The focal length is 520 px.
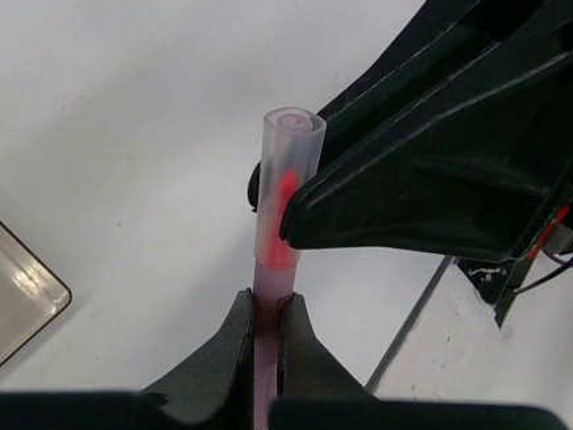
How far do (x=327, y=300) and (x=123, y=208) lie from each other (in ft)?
0.717

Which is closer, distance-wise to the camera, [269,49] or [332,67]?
[269,49]

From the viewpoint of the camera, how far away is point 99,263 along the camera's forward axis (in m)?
0.421

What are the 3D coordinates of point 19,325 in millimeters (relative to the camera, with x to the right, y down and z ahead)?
(-198, 82, 378)

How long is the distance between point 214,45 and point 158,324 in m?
0.293

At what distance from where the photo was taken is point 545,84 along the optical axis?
0.443 ft

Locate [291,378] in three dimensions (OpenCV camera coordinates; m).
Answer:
(0.001, 0.027, 0.084)

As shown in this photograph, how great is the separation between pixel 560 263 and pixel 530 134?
68.5 centimetres

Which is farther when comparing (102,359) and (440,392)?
(440,392)

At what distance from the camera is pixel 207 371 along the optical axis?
0.285ft

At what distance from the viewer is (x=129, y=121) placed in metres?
0.471

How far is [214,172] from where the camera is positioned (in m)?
0.499

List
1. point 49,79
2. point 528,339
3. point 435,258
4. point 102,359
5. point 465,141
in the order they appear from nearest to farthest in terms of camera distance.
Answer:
point 465,141 < point 102,359 < point 49,79 < point 435,258 < point 528,339

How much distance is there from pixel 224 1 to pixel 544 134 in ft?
1.608

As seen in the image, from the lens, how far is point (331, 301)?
52.4cm

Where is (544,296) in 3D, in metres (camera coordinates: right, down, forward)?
(0.367, 0.116, 0.719)

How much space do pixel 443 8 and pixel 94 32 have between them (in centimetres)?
41.9

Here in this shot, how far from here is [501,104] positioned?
0.419 ft

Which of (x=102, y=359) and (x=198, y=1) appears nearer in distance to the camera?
(x=102, y=359)

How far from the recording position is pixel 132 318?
0.421 m

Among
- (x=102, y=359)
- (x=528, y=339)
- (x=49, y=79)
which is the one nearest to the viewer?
(x=102, y=359)

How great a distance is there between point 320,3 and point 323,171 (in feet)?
1.909

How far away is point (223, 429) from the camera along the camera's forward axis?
5.4cm
